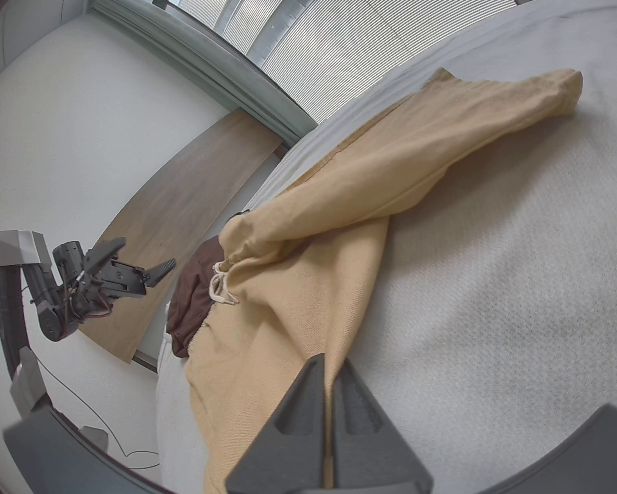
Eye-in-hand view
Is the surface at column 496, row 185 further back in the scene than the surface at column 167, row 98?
No.
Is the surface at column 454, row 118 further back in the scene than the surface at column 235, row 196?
No.
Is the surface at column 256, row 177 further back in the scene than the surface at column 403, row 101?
Yes.
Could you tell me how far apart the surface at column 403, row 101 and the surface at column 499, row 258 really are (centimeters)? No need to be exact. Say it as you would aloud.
Twenty-seven centimetres.
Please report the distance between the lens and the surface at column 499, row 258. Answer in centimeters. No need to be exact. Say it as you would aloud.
Six centimetres.
